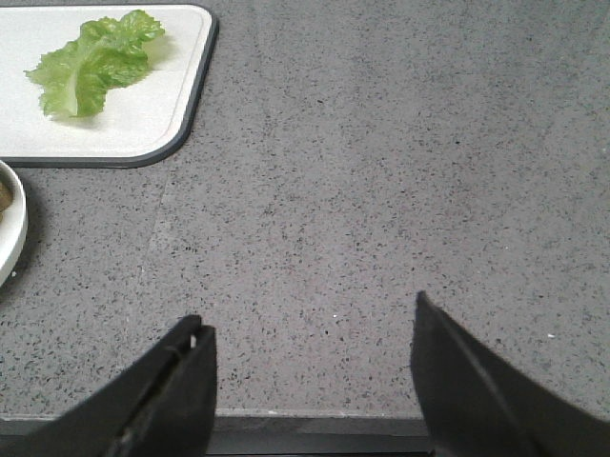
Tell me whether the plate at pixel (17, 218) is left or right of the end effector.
Left.
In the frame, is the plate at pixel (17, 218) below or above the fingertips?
Above.
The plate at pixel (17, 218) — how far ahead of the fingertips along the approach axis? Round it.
22 centimeters.
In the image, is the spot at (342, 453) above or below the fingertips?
Below.
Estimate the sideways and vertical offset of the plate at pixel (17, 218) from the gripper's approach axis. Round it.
Left: 21 centimeters and down: 5 centimeters.
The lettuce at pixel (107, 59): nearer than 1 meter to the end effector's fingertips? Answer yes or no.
Yes.
